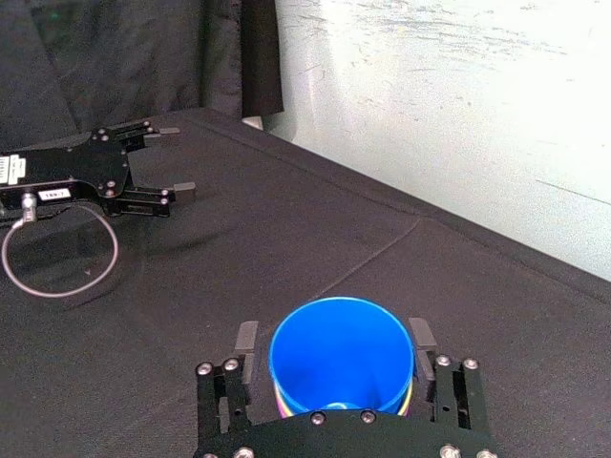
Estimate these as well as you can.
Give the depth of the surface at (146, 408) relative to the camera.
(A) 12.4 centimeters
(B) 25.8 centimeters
B

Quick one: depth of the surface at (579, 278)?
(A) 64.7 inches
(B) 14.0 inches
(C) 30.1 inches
B

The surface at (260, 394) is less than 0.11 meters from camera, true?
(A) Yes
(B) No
B

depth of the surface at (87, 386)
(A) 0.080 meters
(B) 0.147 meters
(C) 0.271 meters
C

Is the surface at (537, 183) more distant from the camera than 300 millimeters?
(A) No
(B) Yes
B

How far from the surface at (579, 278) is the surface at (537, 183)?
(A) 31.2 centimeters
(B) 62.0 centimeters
A

